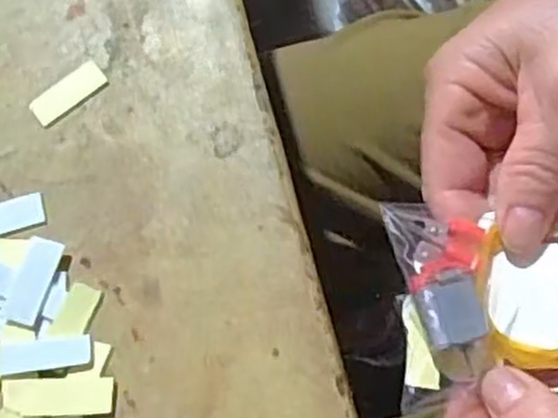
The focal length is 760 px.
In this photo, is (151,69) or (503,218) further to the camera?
(151,69)

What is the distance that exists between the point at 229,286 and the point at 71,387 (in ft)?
0.193

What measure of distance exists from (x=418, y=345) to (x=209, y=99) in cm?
11.7

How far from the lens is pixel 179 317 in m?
0.264

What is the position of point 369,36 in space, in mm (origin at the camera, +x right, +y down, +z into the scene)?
(50, -95, 408)

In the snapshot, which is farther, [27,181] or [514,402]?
[27,181]

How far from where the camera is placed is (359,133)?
38.1 centimetres

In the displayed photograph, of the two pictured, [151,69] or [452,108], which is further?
[151,69]

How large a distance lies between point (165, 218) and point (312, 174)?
0.119m

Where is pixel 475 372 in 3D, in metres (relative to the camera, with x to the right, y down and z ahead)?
(0.064, 0.053, 0.245)

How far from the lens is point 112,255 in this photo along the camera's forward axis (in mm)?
273

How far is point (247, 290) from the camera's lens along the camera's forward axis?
0.866 feet

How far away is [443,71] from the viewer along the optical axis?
0.260m

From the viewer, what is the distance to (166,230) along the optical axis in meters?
0.275

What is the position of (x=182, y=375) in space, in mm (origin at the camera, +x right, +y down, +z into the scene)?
(-31, 54, 259)

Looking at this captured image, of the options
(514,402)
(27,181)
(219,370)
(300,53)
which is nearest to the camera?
(514,402)

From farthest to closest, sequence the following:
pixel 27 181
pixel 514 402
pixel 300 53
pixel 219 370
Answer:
pixel 300 53 → pixel 27 181 → pixel 219 370 → pixel 514 402

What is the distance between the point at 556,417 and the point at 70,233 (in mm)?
173

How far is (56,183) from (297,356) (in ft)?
0.349

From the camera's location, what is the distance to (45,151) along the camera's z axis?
0.285 m

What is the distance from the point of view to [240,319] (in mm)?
262

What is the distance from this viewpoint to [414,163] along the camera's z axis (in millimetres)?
383

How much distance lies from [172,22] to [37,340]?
126 millimetres
